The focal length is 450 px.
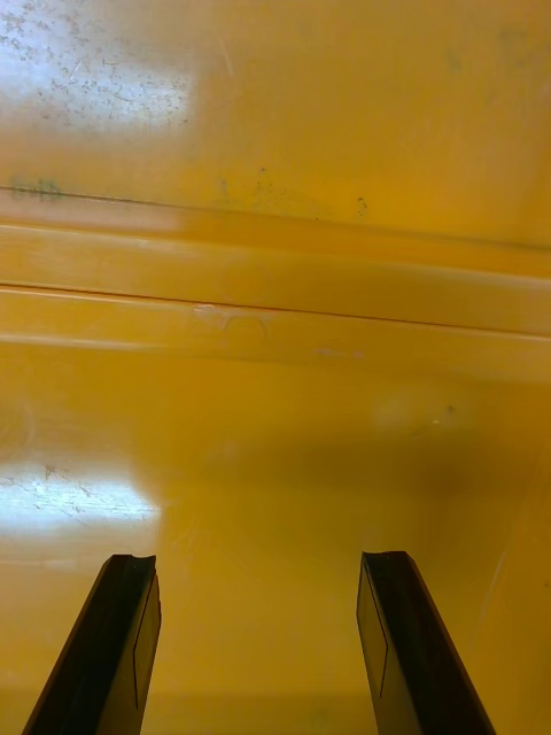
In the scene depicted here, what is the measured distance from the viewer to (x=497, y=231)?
176mm

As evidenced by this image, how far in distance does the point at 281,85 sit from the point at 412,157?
54mm

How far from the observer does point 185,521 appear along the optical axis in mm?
216

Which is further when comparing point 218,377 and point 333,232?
point 218,377

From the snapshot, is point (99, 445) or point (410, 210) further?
point (99, 445)

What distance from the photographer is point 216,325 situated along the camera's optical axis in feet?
0.382

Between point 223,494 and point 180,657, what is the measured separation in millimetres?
112

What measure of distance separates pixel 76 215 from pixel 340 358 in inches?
4.30

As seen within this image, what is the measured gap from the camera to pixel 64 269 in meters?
0.110

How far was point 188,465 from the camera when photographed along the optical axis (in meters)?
0.205

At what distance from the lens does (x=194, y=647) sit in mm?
246

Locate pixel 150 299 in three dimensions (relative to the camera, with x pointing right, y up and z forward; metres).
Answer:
(-0.029, 0.014, 0.113)

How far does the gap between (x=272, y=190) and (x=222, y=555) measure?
0.172 meters

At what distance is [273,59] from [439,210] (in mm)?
81

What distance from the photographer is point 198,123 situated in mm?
157

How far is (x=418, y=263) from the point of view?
116mm

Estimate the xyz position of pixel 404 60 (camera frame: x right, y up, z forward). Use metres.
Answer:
(0.048, 0.102, 0.154)

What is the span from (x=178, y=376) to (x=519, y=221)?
15.0cm

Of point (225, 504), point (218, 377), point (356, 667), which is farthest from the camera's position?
point (356, 667)

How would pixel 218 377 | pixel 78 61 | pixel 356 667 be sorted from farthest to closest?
pixel 356 667
pixel 218 377
pixel 78 61

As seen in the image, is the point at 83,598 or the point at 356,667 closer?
the point at 83,598

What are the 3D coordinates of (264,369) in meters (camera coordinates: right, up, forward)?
(0.000, -0.005, 0.191)

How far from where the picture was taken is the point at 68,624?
0.773 feet
